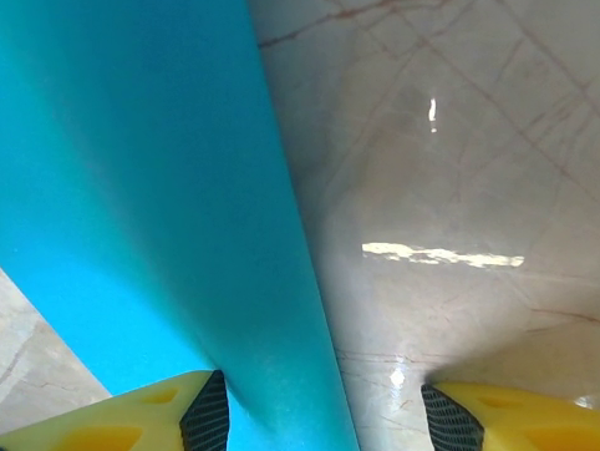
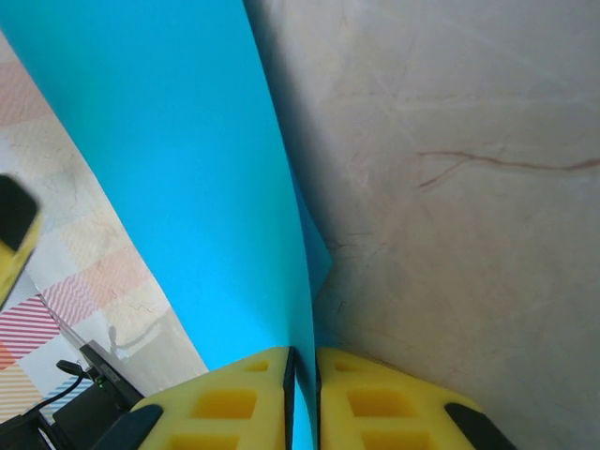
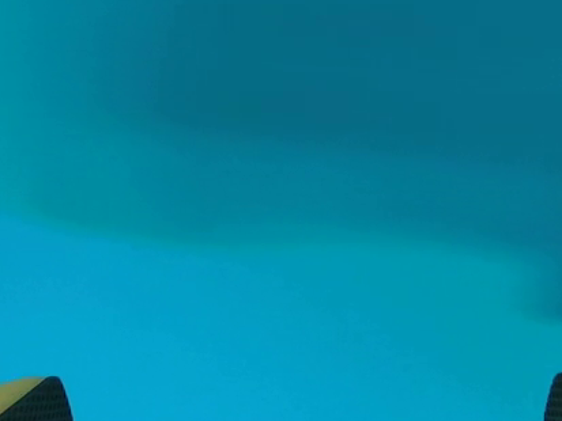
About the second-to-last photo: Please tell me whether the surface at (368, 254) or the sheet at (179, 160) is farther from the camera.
The sheet at (179, 160).
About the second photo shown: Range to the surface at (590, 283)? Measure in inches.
2 inches.
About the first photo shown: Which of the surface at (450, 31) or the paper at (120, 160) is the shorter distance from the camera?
The surface at (450, 31).
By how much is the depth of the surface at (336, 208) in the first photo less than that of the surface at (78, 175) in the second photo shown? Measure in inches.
4 inches.
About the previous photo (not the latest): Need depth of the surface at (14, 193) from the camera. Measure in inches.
5 inches.
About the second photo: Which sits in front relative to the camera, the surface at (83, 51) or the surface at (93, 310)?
The surface at (83, 51).
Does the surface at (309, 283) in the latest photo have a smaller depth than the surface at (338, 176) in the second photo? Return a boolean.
False
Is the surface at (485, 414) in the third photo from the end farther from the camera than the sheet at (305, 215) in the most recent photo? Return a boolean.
False
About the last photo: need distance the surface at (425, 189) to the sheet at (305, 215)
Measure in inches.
1 inch.
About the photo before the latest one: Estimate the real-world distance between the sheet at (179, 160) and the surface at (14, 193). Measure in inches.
3 inches.
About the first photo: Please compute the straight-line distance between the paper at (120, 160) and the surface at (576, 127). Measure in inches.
2 inches.
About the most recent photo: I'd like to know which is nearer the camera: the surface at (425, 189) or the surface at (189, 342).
The surface at (425, 189).
